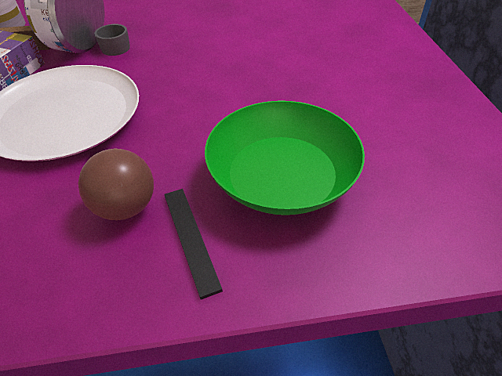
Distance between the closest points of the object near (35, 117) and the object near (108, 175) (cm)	4.1
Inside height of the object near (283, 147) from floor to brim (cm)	2.4
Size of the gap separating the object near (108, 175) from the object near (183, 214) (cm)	1.1
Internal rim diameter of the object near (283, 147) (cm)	10.8
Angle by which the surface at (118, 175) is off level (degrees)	35
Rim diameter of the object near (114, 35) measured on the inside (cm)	2.9
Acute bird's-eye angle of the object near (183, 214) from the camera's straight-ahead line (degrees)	21
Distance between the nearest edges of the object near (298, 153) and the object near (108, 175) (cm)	3.7
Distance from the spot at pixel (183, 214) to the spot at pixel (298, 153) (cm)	10.0
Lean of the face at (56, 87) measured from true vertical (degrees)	89
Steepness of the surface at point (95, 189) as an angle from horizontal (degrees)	51
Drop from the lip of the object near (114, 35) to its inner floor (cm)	1.7
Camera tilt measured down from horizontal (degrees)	48
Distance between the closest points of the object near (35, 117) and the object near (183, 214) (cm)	7.5
